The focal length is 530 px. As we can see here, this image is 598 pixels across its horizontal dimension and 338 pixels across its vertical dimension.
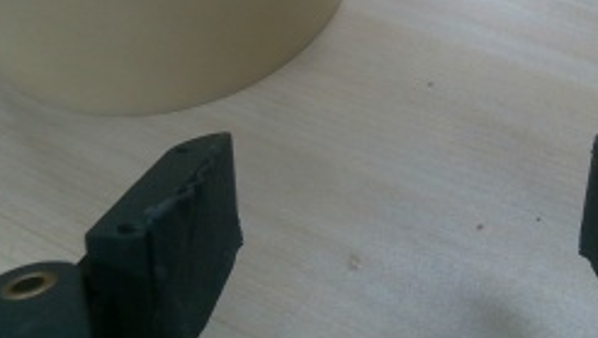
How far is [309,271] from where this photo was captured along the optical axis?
5.46 inches

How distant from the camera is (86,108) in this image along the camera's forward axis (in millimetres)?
165

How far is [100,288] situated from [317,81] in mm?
108

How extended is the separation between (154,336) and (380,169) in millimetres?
91

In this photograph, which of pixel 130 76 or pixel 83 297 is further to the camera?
pixel 130 76

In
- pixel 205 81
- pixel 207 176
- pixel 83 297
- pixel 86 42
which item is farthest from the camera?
pixel 205 81

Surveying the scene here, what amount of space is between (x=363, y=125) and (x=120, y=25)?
71 millimetres

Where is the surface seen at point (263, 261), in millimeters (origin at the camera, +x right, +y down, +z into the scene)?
(-9, 24, 142)

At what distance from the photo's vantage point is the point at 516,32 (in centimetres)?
16.5

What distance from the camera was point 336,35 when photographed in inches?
6.79

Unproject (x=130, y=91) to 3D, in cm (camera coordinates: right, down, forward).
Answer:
(-4.7, -2.2, 15.3)

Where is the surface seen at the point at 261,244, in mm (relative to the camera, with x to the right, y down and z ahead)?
(-9, 20, 144)

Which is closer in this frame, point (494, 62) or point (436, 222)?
point (436, 222)

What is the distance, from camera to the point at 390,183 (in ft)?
0.482

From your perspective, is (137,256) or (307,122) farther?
(307,122)

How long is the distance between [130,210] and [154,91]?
0.087 m

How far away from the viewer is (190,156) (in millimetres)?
89

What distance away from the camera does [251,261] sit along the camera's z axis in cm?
14.2

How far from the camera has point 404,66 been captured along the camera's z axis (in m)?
0.164

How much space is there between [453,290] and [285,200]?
51mm

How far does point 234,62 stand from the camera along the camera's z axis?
0.153 metres

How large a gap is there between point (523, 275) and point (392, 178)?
43 millimetres

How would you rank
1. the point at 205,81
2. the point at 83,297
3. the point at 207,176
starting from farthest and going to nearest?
the point at 205,81 → the point at 207,176 → the point at 83,297
